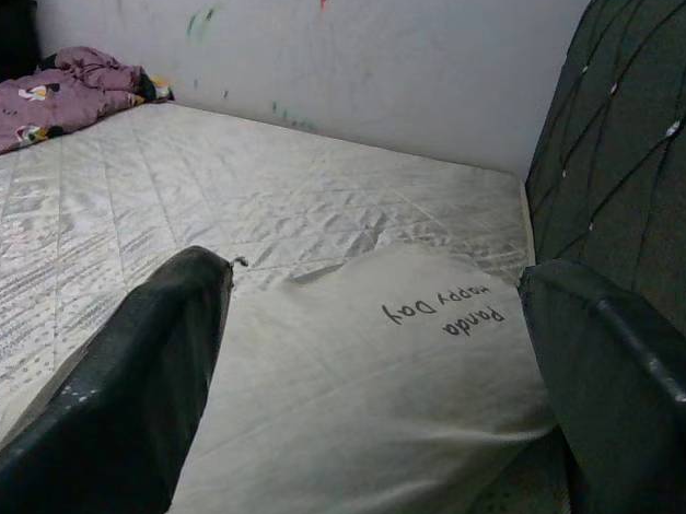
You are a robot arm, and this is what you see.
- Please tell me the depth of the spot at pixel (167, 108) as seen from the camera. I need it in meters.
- Roughly 1.547 m from the viewpoint.
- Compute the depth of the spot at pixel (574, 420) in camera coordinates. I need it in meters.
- 0.082 m.
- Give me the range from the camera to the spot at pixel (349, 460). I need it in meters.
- Roughly 0.341 m.
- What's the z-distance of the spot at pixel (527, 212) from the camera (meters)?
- The depth is 1.118 m.
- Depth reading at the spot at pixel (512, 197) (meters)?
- I'd say 1.195 m.
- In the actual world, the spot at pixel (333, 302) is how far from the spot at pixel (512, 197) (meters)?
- Straight line: 0.869 m.
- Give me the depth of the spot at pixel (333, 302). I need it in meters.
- It's about 0.493 m away.
